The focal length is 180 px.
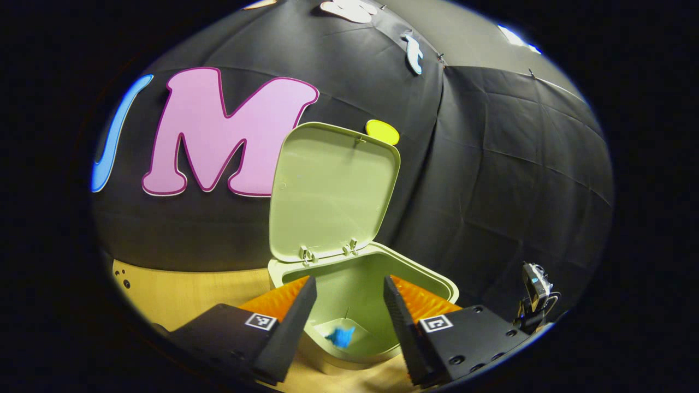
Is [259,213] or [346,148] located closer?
[346,148]

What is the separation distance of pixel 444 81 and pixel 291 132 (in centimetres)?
101.0

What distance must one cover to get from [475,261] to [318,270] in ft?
2.176

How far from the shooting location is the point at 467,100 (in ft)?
1.861

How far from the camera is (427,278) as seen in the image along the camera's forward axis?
0.211 metres

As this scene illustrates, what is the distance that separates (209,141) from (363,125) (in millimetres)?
404

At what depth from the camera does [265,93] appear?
272 mm

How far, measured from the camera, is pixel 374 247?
287mm

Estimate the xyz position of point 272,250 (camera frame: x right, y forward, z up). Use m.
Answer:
(-0.099, 0.201, -0.071)

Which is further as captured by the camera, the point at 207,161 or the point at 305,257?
the point at 207,161

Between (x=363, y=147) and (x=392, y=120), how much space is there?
0.396 meters

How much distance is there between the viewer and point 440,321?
0.055 m

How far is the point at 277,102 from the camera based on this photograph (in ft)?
0.982

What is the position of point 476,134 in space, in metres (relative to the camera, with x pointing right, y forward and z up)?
(0.551, 0.563, 0.335)

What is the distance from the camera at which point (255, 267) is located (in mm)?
444

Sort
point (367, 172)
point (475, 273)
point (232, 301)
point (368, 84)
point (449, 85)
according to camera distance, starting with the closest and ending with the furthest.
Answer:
point (367, 172) < point (232, 301) < point (368, 84) < point (475, 273) < point (449, 85)

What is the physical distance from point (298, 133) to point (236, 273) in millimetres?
545

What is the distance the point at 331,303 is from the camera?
319 mm

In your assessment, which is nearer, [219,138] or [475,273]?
[219,138]

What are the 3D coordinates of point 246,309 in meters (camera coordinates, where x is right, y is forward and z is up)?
(-0.062, 0.072, -0.073)

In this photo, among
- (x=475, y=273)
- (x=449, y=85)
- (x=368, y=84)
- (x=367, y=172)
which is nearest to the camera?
(x=367, y=172)

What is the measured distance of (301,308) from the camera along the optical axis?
0.298ft

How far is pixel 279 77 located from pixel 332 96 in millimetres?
148
